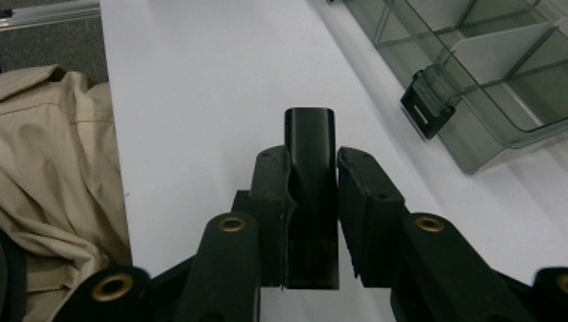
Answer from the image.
**Question:** Is the spot at column 391, row 319 farther from the camera than the spot at column 528, row 75, or is it the other way around?
**Answer:** The spot at column 528, row 75.

**Question:** closest to cam between the spot at column 556, row 42 and the spot at column 11, row 96?
**Answer:** The spot at column 556, row 42.

**Question:** Please report the distance between the lens and the spot at column 442, row 243. Use cm.
**Answer:** About 6.3 centimeters.

**Question:** At what distance from the camera does the spot at column 446, row 106 appear, in cm?
**Answer:** About 14.6 centimeters.

**Question:** Find the real distance, not the image one, between the spot at column 556, row 42 and the spot at column 11, row 96. Use cm.
**Answer:** About 34.2 centimeters.

**Question:** How far is the spot at column 528, row 75 located from the spot at column 442, row 243, in cm?
**Answer:** About 16.8 centimeters.

